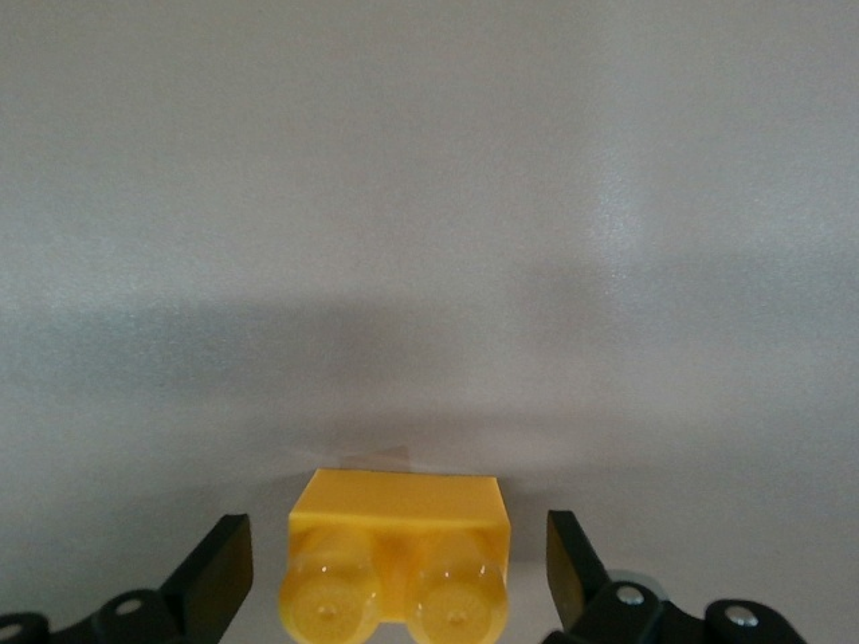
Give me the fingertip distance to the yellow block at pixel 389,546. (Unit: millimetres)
Approximately 17 millimetres
